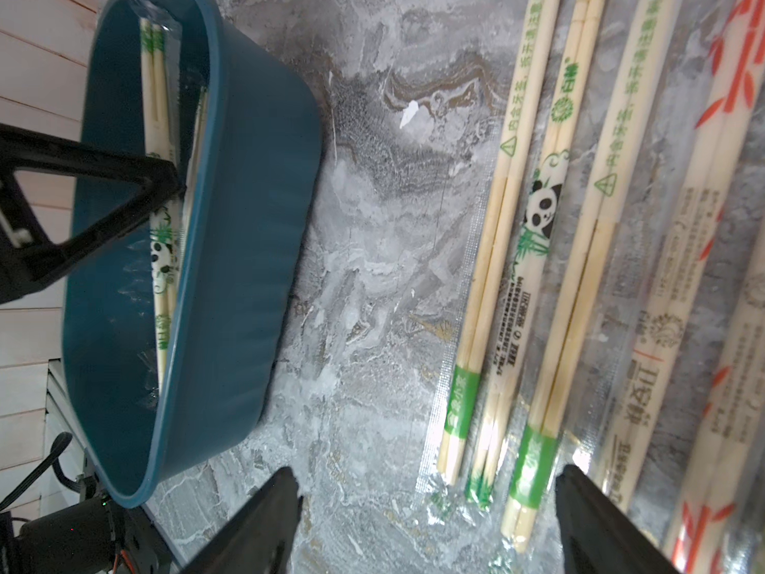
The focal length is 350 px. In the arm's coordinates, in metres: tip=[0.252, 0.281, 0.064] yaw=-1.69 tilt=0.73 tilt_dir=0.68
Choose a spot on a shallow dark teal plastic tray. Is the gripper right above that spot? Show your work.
Shallow dark teal plastic tray: at (270, 102)
Where the gripper would land: (500, 431)
Error right in the image ≈ -0.093 m
Error up in the image ≈ 0.131 m
Image right, in the arm's axes = (cos(yaw), sin(yaw)) = (cos(-1.69), sin(-1.69)) = (-0.119, -0.993)
Image up, in the arm's axes = (-sin(yaw), cos(yaw)) = (0.993, -0.119)
Move = error right · image right + error up · image up = -0.093 · (-0.119, -0.993) + 0.131 · (0.993, -0.119) = (0.141, 0.077) m
New position = tip + move = (0.252, 0.281) + (0.141, 0.077) = (0.393, 0.358) m
Length of the move = √(0.141² + 0.077²) = 0.161 m
Lined up (within 0.02 m)? 0.161 ≥ 0.02, so no
